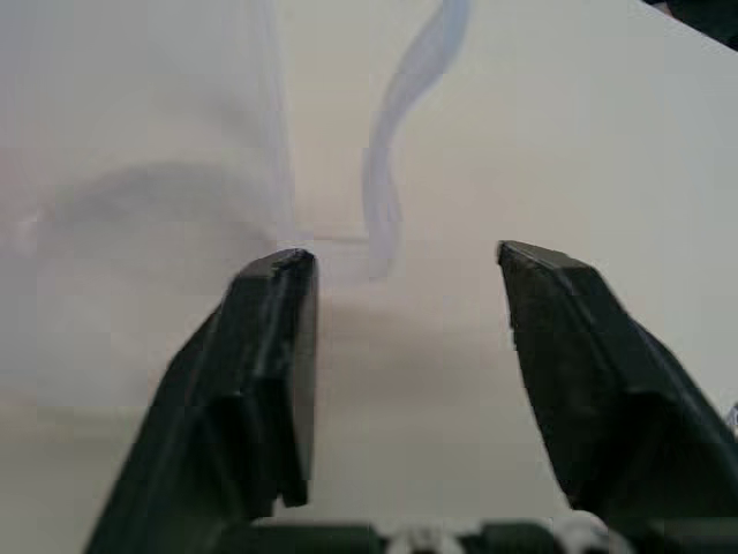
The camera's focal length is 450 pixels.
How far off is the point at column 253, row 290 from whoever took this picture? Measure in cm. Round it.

7

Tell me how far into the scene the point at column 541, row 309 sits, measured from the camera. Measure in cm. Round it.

7

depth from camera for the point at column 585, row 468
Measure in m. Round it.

0.06

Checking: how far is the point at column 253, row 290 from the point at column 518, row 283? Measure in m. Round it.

0.05

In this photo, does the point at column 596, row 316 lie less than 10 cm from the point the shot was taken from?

Yes

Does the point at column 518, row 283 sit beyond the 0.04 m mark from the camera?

Yes

